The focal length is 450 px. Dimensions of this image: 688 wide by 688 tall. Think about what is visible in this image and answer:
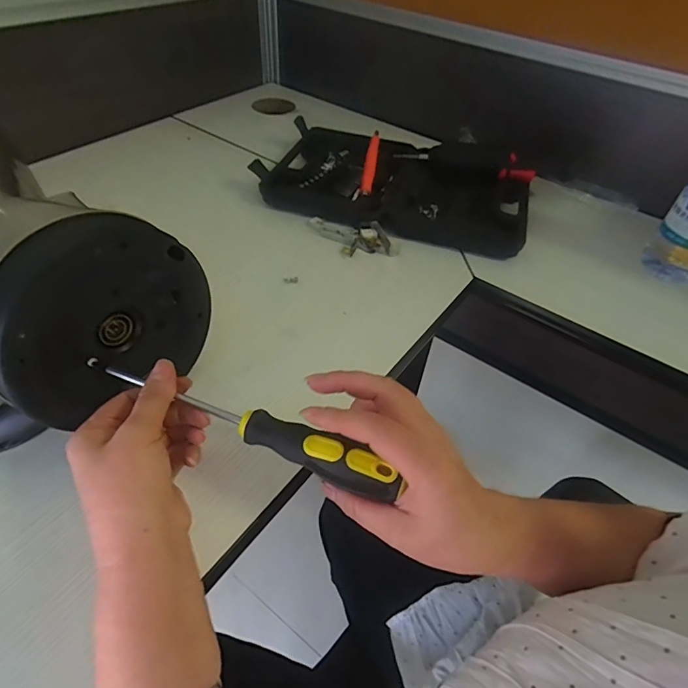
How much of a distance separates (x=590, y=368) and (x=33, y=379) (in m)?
0.55

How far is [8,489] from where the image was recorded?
0.32 meters

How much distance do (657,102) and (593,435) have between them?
0.42 m

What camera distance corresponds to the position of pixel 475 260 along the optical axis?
1.753 ft

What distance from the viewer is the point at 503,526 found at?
10.36 inches

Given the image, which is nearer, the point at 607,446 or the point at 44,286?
the point at 44,286

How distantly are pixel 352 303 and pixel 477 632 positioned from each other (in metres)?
0.34

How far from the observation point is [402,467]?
0.24 m

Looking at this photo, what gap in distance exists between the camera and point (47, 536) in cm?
30.5

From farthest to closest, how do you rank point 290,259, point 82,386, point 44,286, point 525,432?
point 525,432 > point 290,259 > point 82,386 > point 44,286

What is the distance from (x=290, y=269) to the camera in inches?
19.77

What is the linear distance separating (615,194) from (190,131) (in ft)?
2.15

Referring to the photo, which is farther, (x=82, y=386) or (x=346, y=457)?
(x=82, y=386)

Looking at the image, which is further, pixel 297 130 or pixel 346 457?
pixel 297 130

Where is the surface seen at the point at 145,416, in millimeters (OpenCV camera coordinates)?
(-117, 43, 264)

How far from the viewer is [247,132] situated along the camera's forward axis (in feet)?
2.42

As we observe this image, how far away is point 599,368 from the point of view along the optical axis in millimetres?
521

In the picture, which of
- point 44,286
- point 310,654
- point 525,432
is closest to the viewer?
point 44,286

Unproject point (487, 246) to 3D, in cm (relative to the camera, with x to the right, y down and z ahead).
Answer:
(17.7, -12.0, 55.0)

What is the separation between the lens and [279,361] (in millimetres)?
425

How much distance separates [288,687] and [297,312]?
0.41 m

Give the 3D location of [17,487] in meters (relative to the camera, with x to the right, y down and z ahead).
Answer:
(-0.239, 0.105, 0.326)

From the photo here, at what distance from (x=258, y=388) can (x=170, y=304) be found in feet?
0.37
